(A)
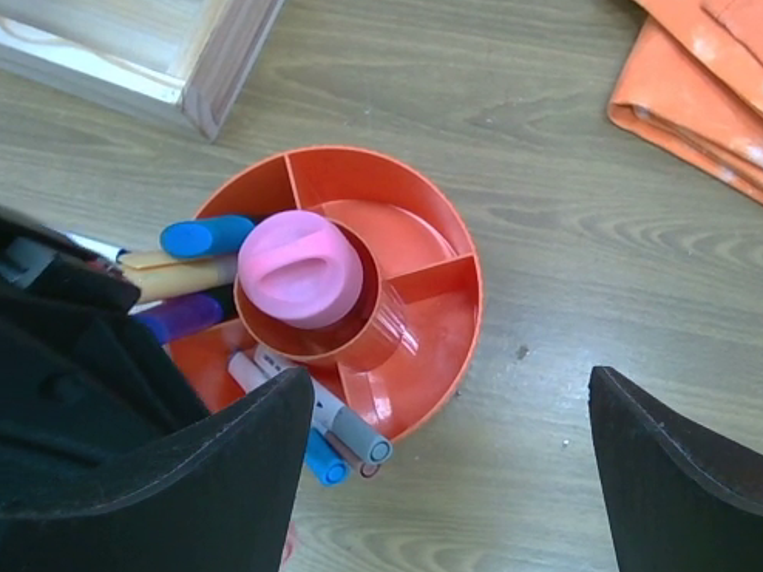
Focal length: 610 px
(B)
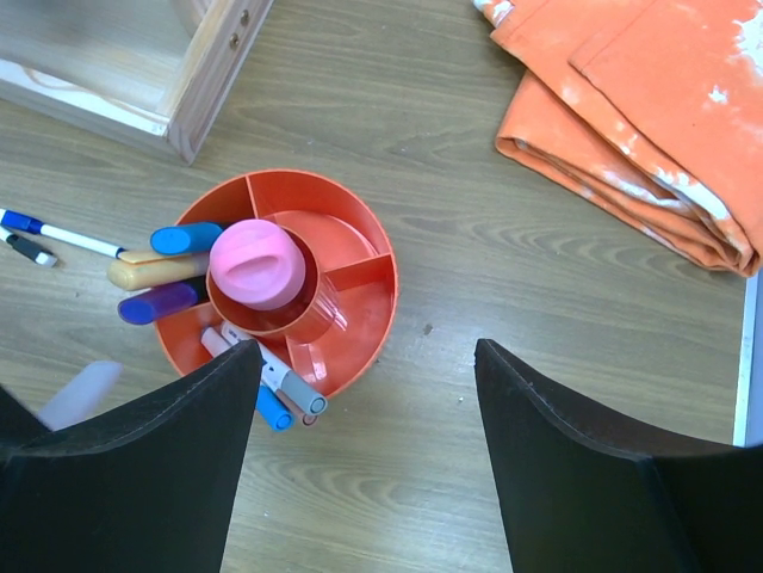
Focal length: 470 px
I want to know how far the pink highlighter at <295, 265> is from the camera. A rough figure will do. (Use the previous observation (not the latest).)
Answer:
around 22 centimeters
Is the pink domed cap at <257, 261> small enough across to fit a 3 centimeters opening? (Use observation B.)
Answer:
no
